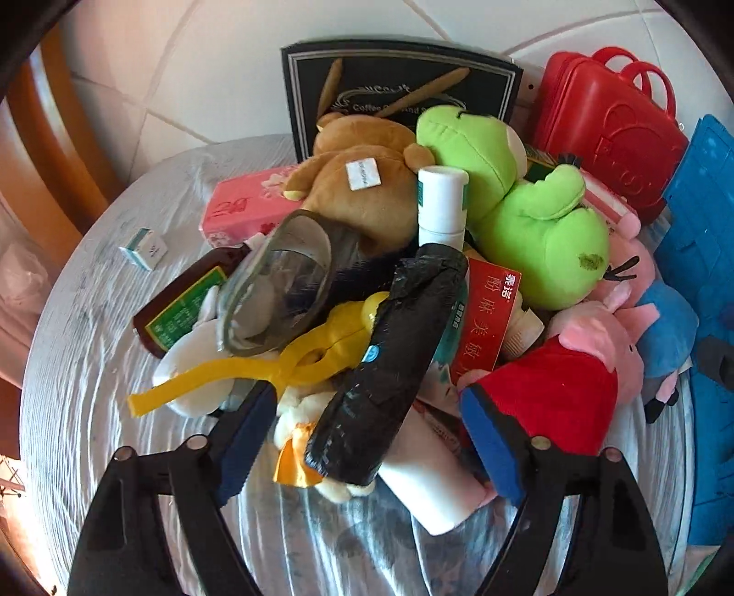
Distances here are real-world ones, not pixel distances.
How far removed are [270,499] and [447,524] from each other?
0.408ft

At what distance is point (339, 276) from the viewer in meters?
0.212

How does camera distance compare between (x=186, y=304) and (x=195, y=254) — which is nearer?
(x=186, y=304)

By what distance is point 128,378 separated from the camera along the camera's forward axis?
0.203 metres

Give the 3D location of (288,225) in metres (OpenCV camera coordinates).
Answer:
(-0.059, -0.065, 0.204)

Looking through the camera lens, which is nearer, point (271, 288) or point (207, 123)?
point (271, 288)

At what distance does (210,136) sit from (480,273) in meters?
0.546

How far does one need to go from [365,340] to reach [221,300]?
111 mm

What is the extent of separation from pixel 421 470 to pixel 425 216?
0.549 feet

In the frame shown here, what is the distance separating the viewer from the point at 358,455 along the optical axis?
4.92 inches

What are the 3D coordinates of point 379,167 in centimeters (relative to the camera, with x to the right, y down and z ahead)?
(1.0, -10.1, 18.2)

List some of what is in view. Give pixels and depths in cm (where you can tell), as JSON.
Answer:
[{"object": "brown bear plush", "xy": [358, 193], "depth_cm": 19.3}, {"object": "pink tissue pack", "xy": [243, 206], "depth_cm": 24.4}, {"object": "white tube", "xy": [431, 494], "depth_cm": 13.8}, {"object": "black folded umbrella", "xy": [395, 357], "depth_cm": 14.4}, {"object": "pale cloth", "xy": [91, 366]}]

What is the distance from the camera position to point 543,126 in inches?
11.00

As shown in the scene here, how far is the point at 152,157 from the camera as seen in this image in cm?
42.6

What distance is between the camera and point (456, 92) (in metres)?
0.249

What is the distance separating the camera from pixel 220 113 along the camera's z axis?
37.4 cm

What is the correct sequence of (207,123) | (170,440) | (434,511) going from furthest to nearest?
(207,123) → (170,440) → (434,511)

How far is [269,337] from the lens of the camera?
0.619ft
